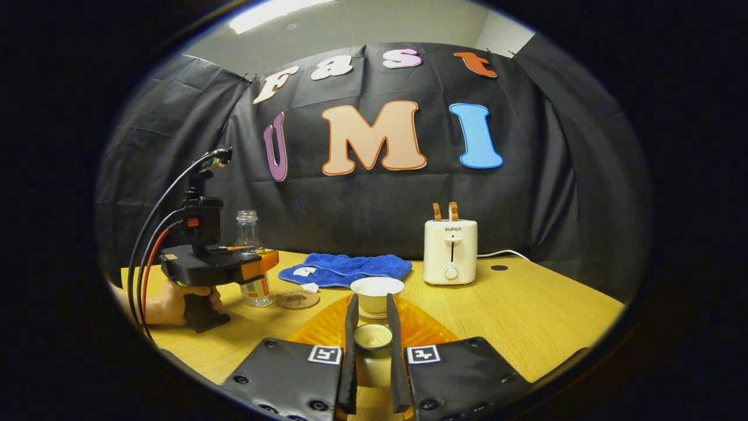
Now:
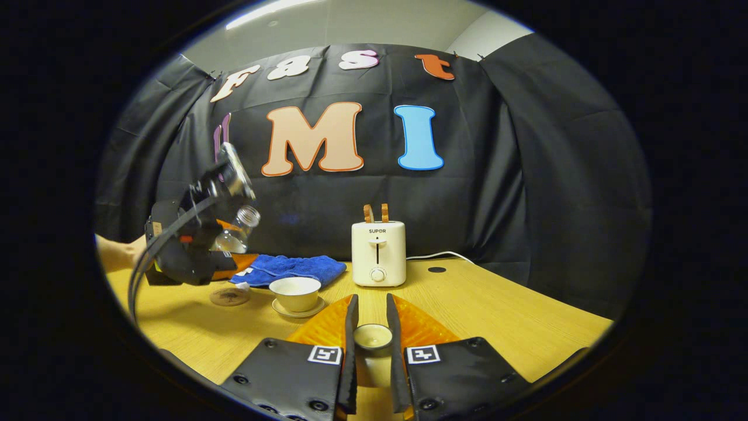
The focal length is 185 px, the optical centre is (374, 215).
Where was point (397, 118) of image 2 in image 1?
[454, 116]
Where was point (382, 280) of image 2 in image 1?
[455, 278]
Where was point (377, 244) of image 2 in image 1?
[453, 242]
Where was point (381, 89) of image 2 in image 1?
[433, 88]
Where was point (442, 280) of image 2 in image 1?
[506, 278]
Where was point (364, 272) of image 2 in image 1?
[438, 271]
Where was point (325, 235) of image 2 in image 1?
[391, 234]
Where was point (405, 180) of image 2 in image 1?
[468, 178]
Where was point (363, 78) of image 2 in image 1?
[412, 77]
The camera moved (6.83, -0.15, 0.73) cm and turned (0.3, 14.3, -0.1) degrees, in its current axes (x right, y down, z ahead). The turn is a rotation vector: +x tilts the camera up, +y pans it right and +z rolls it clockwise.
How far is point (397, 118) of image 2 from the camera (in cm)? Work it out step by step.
Same point in image 1: (454, 116)
Lens distortion: too large to triangulate
Estimated depth ≈ 62.4 cm
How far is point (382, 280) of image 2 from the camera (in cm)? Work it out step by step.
Same point in image 1: (455, 278)
Lens distortion: too large to triangulate
Estimated depth ≈ 40.4 cm
